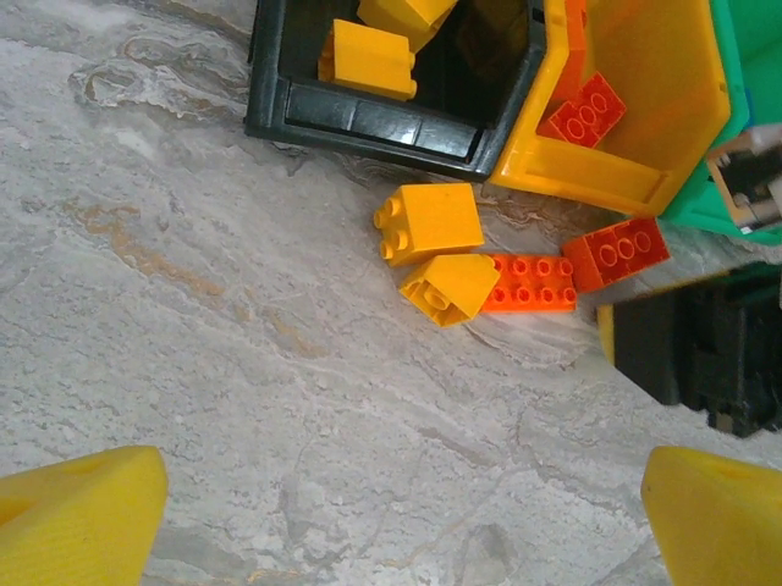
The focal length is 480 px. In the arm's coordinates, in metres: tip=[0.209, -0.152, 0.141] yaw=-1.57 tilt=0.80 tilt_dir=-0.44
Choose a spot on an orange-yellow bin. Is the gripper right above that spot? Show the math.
Orange-yellow bin: at (653, 48)
Going straight down, the gripper lands at: (282, 445)
Offset right in the image ≈ 0.200 m
Offset up in the image ≈ 0.232 m
Image right, in the arm's axes = (cos(yaw), sin(yaw)) = (cos(-1.57), sin(-1.57)) = (0.001, -1.000)
Image up, in the arm's axes = (-sin(yaw), cos(yaw)) = (1.000, 0.001)
Move = offset right · image right + offset up · image up = 0.200 · (0.001, -1.000) + 0.232 · (1.000, 0.001) = (0.232, -0.200) m
Goal = tip + move = (0.209, -0.152) + (0.232, -0.200) = (0.441, -0.352) m
Length of the move = √(0.232² + (-0.200)²) = 0.306 m
Lined up (within 0.02 m)? 0.306 ≥ 0.02, so no
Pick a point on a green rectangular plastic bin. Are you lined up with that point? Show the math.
Green rectangular plastic bin: at (748, 25)
Going straight down, the gripper lands at: (282, 445)
Offset right in the image ≈ 0.312 m
Offset up in the image ≈ 0.294 m
Image right, in the arm's axes = (cos(yaw), sin(yaw)) = (cos(-1.57), sin(-1.57)) = (0.001, -1.000)
Image up, in the arm's axes = (-sin(yaw), cos(yaw)) = (1.000, 0.001)
Move = offset right · image right + offset up · image up = 0.312 · (0.001, -1.000) + 0.294 · (1.000, 0.001) = (0.294, -0.312) m
Goal = tip + move = (0.209, -0.152) + (0.294, -0.312) = (0.503, -0.464) m
Length of the move = √(0.294² + (-0.312)²) = 0.429 m
Lined up (within 0.02 m)? 0.429 ≥ 0.02, so no
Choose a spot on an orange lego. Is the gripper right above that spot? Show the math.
Orange lego: at (535, 283)
Going straight down, the gripper lands at: (282, 445)
Offset right in the image ≈ 0.132 m
Offset up in the image ≈ 0.085 m
Image right, in the arm's axes = (cos(yaw), sin(yaw)) = (cos(-1.57), sin(-1.57)) = (0.001, -1.000)
Image up, in the arm's axes = (-sin(yaw), cos(yaw)) = (1.000, 0.001)
Move = offset right · image right + offset up · image up = 0.132 · (0.001, -1.000) + 0.085 · (1.000, 0.001) = (0.085, -0.132) m
Goal = tip + move = (0.209, -0.152) + (0.085, -0.132) = (0.294, -0.284) m
Length of the move = √(0.085² + (-0.132)²) = 0.157 m
Lined up (within 0.02 m)? 0.157 ≥ 0.02, so no
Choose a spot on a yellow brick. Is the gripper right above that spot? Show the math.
Yellow brick: at (424, 220)
Going straight down, the gripper lands at: (282, 445)
Offset right in the image ≈ 0.052 m
Offset up in the image ≈ 0.100 m
Image right, in the arm's axes = (cos(yaw), sin(yaw)) = (cos(-1.57), sin(-1.57)) = (0.001, -1.000)
Image up, in the arm's axes = (-sin(yaw), cos(yaw)) = (1.000, 0.001)
Move = offset right · image right + offset up · image up = 0.052 · (0.001, -1.000) + 0.100 · (1.000, 0.001) = (0.100, -0.052) m
Goal = tip + move = (0.209, -0.152) + (0.100, -0.052) = (0.309, -0.204) m
Length of the move = √(0.100² + (-0.052)²) = 0.113 m
Lined up (within 0.02 m)? 0.113 ≥ 0.02, so no
